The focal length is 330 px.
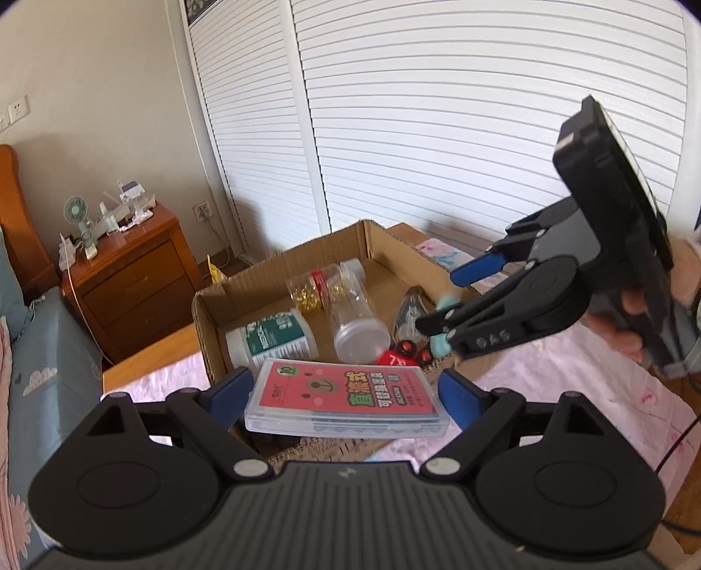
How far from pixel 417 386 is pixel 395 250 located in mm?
272

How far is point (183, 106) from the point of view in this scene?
1.102 meters

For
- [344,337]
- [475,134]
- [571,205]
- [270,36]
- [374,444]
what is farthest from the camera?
[270,36]

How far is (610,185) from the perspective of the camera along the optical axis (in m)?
0.090

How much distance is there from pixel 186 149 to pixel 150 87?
0.344 metres

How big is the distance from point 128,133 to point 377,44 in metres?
1.097

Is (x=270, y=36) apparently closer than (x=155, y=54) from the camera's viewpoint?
Yes

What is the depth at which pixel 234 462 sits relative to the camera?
0.061 metres

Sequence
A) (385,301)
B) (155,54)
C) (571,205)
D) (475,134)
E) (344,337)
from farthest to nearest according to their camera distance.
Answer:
(155,54) → (475,134) → (385,301) → (344,337) → (571,205)

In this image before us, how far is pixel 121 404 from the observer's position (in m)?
0.075

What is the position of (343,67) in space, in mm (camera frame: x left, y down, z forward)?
(7, -455, 543)

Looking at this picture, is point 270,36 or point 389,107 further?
point 270,36

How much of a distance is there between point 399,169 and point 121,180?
1.141 metres

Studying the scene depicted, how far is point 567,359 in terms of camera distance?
291 millimetres

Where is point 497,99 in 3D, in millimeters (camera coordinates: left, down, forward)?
(-224, -289, 385)

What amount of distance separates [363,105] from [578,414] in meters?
0.647

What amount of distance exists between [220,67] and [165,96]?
1.135ft

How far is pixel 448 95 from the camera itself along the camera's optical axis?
439 mm

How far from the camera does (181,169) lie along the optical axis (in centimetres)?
123.0

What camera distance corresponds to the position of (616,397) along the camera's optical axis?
240 mm

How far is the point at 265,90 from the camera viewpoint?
30.85 inches

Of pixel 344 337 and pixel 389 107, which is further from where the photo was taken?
pixel 389 107

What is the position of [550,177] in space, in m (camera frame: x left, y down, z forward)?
(-0.303, -0.174, 0.395)
